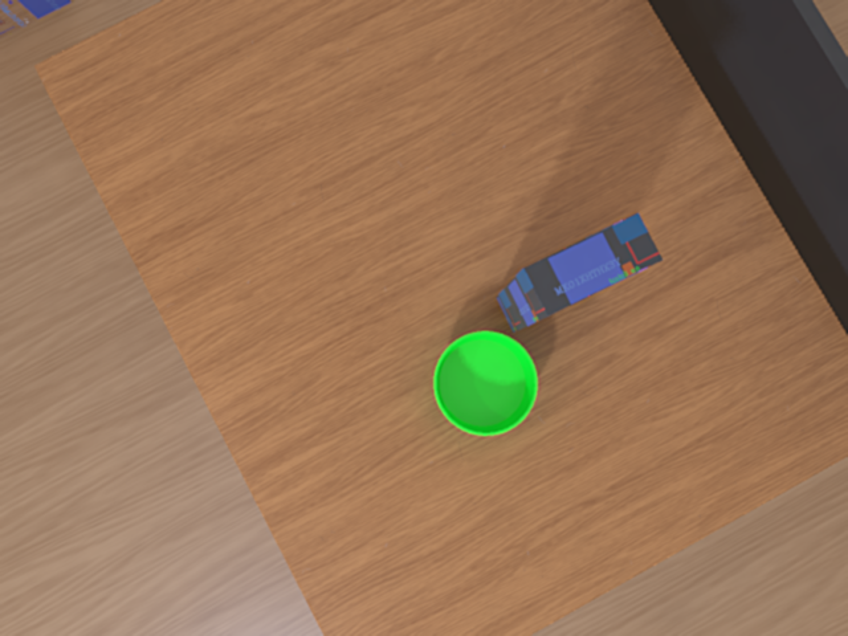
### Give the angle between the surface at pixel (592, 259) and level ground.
0 degrees

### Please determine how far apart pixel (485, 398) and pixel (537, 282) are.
258 millimeters

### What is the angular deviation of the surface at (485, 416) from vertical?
90 degrees

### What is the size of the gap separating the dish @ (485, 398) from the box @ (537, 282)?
13 millimeters

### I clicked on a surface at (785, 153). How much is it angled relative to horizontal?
90 degrees

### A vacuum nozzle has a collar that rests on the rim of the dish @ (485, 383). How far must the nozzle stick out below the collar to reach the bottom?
44 millimeters

